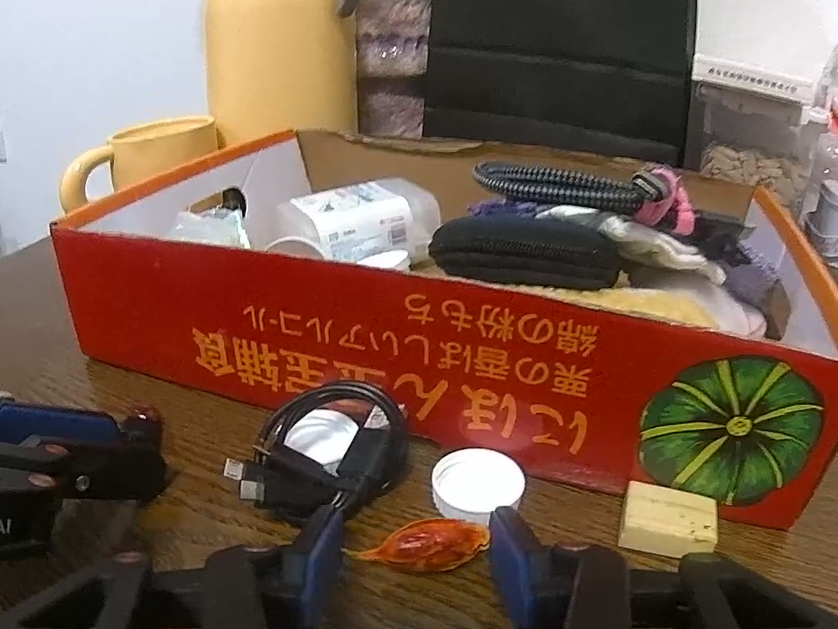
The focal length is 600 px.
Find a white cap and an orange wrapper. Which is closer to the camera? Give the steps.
White cap: at (471, 481), depth ≈ 18.9 cm
Orange wrapper: at (431, 545), depth ≈ 16.9 cm
Comparison: 16.9 < 18.9
Closer to the camera: orange wrapper
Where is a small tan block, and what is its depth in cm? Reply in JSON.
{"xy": [666, 520], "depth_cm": 17.1}
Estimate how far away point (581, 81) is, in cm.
47.2
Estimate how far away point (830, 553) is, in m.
0.166
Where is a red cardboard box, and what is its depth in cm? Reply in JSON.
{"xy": [595, 398], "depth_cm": 17.5}
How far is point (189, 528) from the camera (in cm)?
18.0
